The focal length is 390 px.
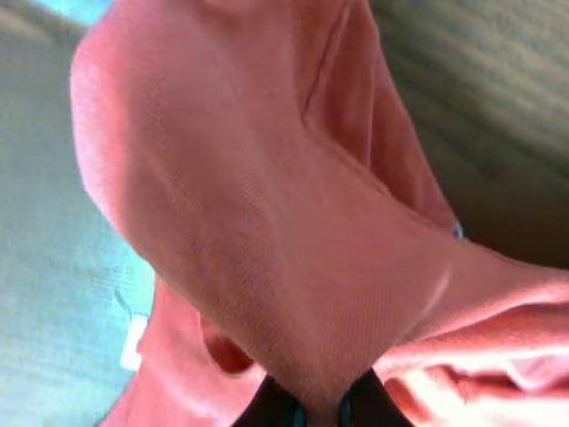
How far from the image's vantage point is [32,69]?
181 mm

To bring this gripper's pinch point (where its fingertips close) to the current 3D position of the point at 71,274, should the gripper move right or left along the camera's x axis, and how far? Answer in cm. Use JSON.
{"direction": "left", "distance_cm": 11.8}

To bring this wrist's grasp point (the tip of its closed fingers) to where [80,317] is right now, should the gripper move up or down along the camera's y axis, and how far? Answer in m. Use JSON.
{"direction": "down", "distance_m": 0.022}

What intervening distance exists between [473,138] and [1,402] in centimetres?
30.1

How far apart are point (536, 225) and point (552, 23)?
0.112m

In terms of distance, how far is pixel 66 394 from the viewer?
23.1cm

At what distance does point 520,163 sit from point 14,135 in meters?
0.259

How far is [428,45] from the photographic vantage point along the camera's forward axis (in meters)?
0.187

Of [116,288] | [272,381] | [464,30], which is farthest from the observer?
[116,288]

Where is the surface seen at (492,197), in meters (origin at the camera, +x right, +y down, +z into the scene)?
(0.120, -0.009, 0.210)

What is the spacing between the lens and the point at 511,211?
21.4 cm

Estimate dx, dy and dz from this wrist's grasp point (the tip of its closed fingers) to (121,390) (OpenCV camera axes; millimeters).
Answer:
(-102, 69, 137)

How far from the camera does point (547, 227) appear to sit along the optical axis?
21.8 centimetres

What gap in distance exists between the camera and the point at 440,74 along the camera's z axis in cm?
19.1

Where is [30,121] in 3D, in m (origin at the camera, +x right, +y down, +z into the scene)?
(-0.116, -0.042, 0.188)

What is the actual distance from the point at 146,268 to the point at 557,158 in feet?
0.780

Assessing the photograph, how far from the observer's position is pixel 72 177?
0.643ft

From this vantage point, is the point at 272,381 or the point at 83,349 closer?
the point at 272,381

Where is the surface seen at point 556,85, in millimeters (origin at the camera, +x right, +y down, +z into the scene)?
(148, -69, 195)

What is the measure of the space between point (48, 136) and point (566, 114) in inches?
10.54

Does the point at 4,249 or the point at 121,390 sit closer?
the point at 4,249

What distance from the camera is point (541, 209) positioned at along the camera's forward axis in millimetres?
214

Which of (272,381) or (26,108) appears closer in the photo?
(272,381)

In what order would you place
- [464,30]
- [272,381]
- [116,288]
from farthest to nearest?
1. [116,288]
2. [464,30]
3. [272,381]

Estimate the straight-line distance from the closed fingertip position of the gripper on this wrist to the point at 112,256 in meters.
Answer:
0.150

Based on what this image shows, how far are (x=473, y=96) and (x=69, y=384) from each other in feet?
0.902

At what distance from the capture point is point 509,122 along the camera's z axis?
0.199 metres
